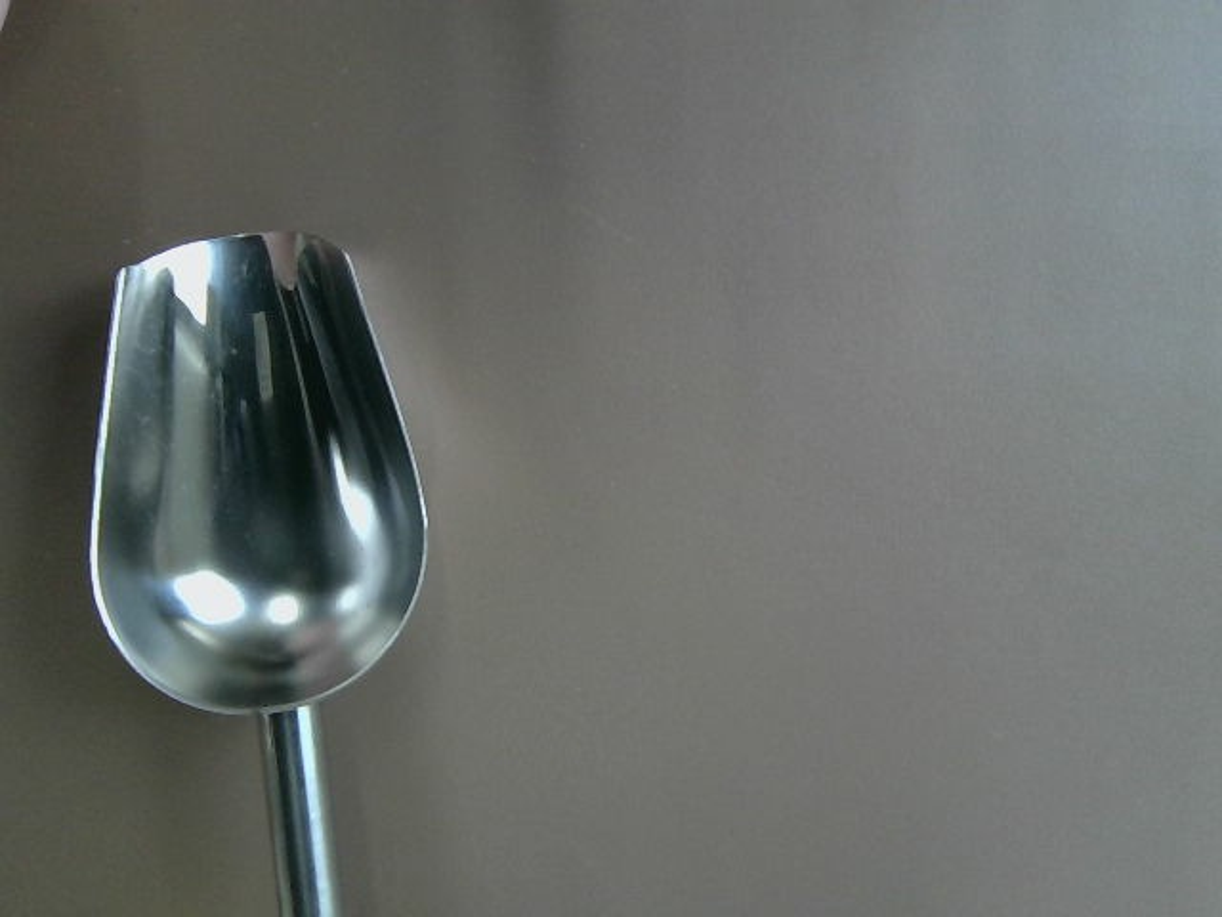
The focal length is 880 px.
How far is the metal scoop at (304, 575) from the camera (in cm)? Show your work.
Physical span: about 9.5 cm
Edge pixels: (92, 575), (422, 575)
Span in the image = 422 - 92 = 330 px
Depth = focal length * physical span / span in the image = 880 * 9.5 / 330 = 25.3 cm
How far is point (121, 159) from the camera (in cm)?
28.0
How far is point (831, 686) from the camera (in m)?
0.32
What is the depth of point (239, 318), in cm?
27.4
